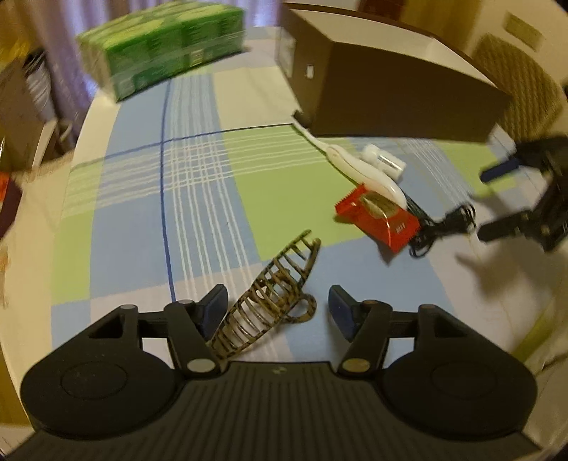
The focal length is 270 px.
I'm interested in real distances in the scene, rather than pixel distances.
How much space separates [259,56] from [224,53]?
6.6 centimetres

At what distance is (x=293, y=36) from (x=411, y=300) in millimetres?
352

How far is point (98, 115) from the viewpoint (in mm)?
299

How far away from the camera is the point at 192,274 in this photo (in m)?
0.19

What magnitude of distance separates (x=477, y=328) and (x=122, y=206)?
1.156 ft

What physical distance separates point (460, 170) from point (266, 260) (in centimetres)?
29.5

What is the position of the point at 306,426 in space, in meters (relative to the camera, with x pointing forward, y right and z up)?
(0.041, 0.005, -0.040)

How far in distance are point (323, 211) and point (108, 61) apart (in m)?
0.35

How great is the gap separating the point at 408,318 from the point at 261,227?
15.2cm

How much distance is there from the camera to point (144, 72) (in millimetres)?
312

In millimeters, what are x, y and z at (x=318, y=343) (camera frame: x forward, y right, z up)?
(172, 28, -82)

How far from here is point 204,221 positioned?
22.1 cm

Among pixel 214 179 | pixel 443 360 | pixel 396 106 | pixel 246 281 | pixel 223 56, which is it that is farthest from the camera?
pixel 223 56

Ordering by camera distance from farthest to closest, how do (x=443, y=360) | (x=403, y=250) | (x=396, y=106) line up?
(x=396, y=106)
(x=403, y=250)
(x=443, y=360)

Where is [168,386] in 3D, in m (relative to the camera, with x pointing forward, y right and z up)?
(0.049, -0.026, -0.037)

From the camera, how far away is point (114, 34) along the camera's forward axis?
27.1 centimetres

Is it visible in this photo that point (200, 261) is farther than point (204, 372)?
Yes

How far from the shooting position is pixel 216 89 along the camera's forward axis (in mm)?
342

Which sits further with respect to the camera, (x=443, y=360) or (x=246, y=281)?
(x=246, y=281)

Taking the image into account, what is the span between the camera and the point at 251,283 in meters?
0.19

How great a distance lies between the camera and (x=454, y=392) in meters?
0.04

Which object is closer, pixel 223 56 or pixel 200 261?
pixel 200 261

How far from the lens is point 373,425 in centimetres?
4.0
